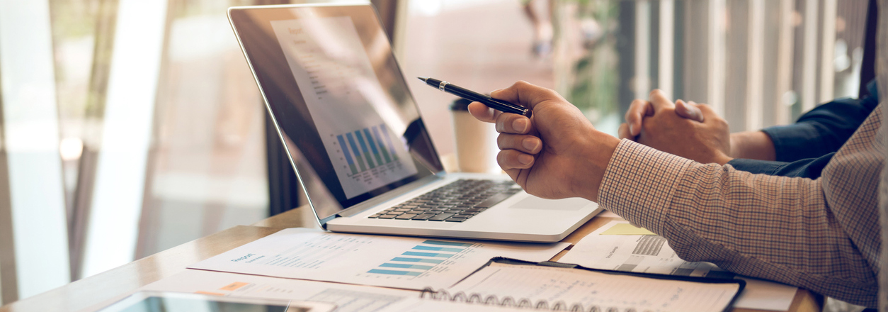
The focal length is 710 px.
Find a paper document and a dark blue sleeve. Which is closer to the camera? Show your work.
Paper document: pixel (370, 258), depth ≈ 63.7 cm
Dark blue sleeve: pixel (821, 128), depth ≈ 100.6 cm
Compare the depths: 63.7 < 100.6
Closer to the camera: paper document
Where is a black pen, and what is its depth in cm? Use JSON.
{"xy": [476, 97], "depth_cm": 74.5}
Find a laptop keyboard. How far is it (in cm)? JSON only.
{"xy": [453, 201], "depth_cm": 82.8}
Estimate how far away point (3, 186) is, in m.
1.152
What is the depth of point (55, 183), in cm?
124.5
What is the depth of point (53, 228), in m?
1.252
